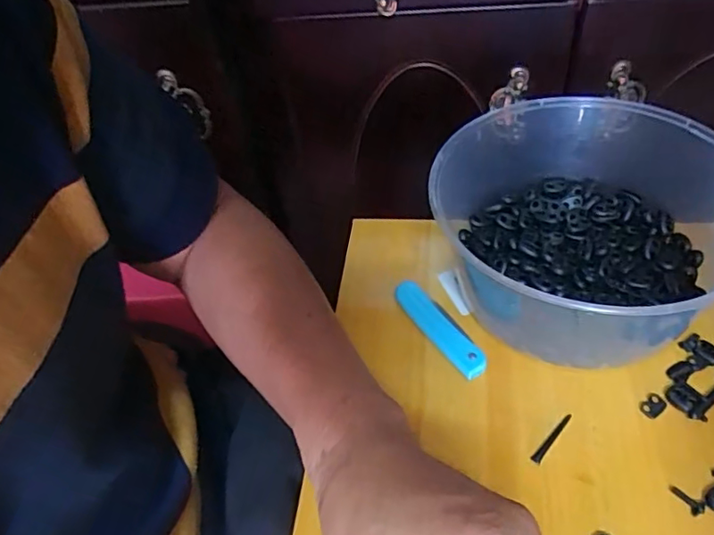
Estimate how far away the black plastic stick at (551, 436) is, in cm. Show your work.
Opposite edges: (568, 414), (534, 463)
Physical size parallel to the image plane: about 4.0 cm
Apparent size = sqrt((568 - 534)^2 + (463 - 414)^2) = 60 px
Focal length: about 550 px
Distance = focal length * physical size / apparent size = 550 * 4.0 / 60 = 36.7 cm
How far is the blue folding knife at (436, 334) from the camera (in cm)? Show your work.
Opposite edges: (397, 285), (482, 374)
Physical size parallel to the image plane: about 9.6 cm
Apparent size = sqrt((482 - 397)^2 + (374 - 285)^2) = 123 px
Distance = focal length * physical size / apparent size = 550 * 9.6 / 123 = 42.9 cm
